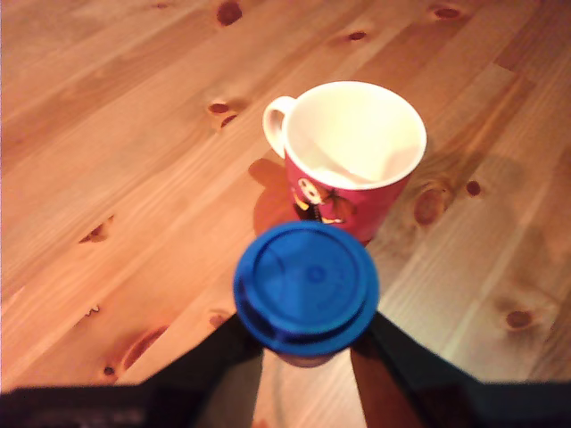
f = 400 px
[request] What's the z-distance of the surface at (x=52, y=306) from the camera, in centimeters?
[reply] The estimated depth of the surface at (x=52, y=306) from the camera is 25.9 cm.
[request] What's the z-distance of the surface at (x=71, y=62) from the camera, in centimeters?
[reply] The estimated depth of the surface at (x=71, y=62) from the camera is 38.2 cm.
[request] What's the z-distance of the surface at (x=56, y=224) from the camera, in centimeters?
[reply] The estimated depth of the surface at (x=56, y=224) from the camera is 29.0 cm.
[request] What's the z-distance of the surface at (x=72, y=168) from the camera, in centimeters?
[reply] The estimated depth of the surface at (x=72, y=168) from the camera is 31.6 cm.
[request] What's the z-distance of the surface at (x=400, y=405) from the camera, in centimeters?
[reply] The estimated depth of the surface at (x=400, y=405) from the camera is 7.7 cm.
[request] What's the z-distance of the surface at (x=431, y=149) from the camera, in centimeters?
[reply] The estimated depth of the surface at (x=431, y=149) from the camera is 33.2 cm.
